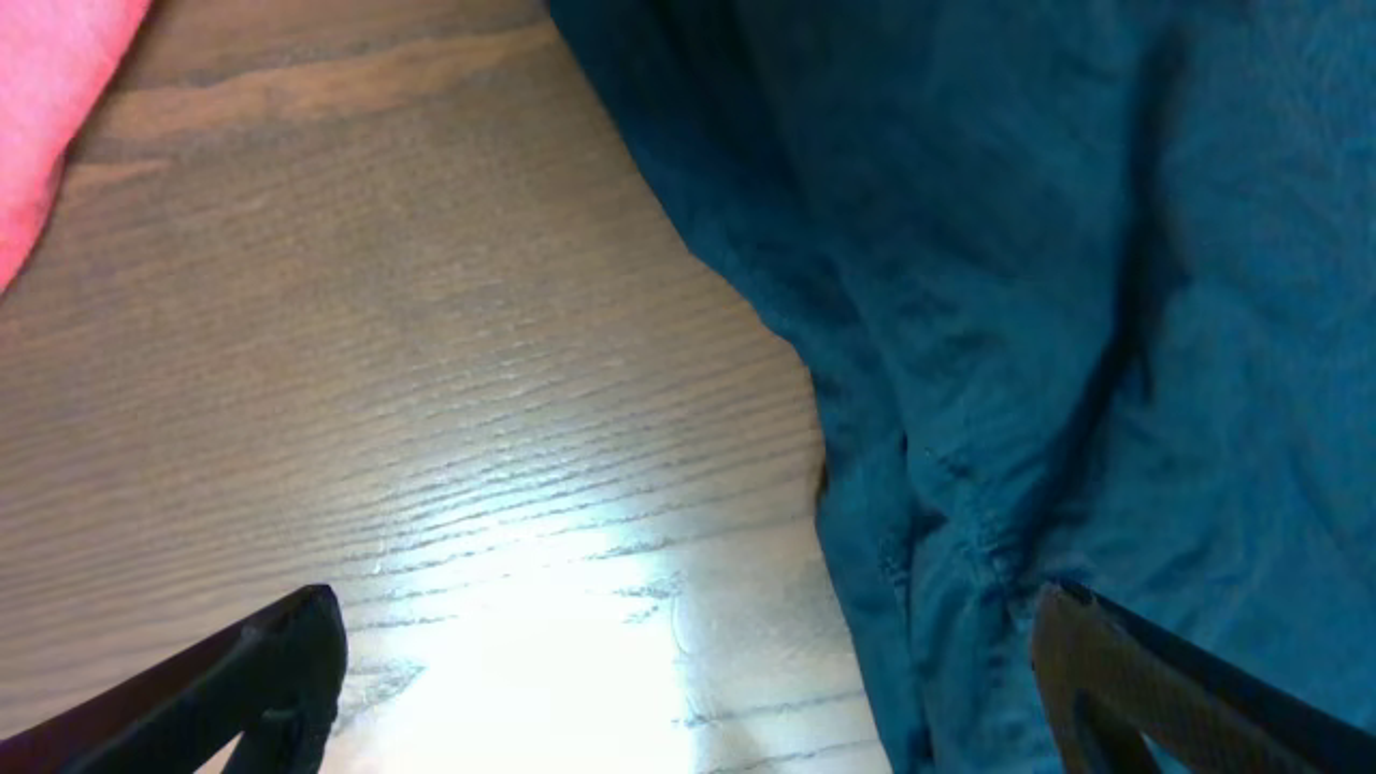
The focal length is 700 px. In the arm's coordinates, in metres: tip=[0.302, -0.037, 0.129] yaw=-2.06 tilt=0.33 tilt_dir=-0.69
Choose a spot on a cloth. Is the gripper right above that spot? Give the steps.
Cloth: at (1024, 201)
Spot straight below the gripper: (655, 444)
Error right in the image ≈ 0.112 m
Error up in the image ≈ 0.079 m
Image right, in the arm's axes = (cos(yaw), sin(yaw)) = (cos(-2.06), sin(-2.06)) = (-0.470, -0.883)
Image up, in the arm's axes = (-sin(yaw), cos(yaw)) = (0.883, -0.470)
Move = error right * image right + error up * image up = 0.112 * (-0.470, -0.883) + 0.079 * (0.883, -0.470) = (0.017, -0.136) m
Target = tip + move = (0.302, -0.037) + (0.017, -0.136) = (0.319, -0.173) m
Length of the move = sqrt(0.017^2 + (-0.136)^2) = 0.137 m
Lined up (within 0.02 m)? 0.137 >= 0.02, so no
